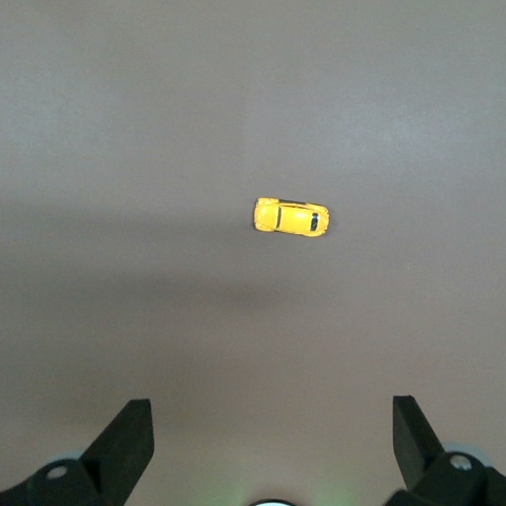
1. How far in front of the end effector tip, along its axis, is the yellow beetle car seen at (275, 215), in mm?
Something like 407 millimeters.
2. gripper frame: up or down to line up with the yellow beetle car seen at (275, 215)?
It's up.
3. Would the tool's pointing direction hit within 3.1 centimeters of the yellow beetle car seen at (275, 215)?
No.
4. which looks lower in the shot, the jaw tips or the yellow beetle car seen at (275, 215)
The jaw tips are lower in the shot.
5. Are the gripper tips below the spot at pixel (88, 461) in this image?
No.
